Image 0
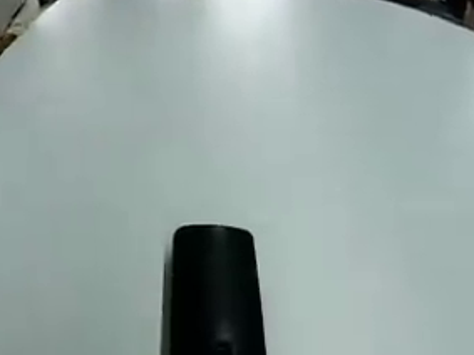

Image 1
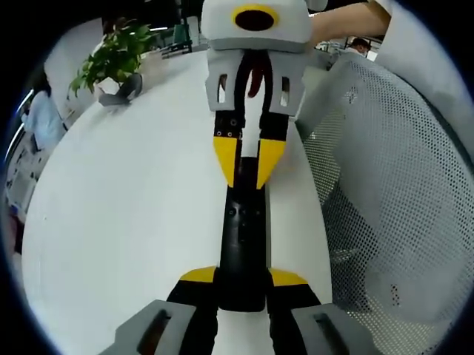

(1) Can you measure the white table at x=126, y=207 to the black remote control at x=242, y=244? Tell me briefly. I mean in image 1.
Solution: approx 15.8 centimeters
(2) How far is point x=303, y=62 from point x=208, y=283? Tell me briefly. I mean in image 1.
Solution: I'd say 17.8 centimeters.
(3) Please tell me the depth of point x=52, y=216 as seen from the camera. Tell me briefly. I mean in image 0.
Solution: Roughly 18.5 centimeters from the viewpoint.
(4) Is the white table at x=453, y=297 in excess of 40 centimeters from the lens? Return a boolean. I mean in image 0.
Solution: False
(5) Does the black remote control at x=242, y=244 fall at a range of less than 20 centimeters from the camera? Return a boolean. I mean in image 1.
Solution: True
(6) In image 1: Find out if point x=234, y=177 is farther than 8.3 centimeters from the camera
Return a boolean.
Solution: True
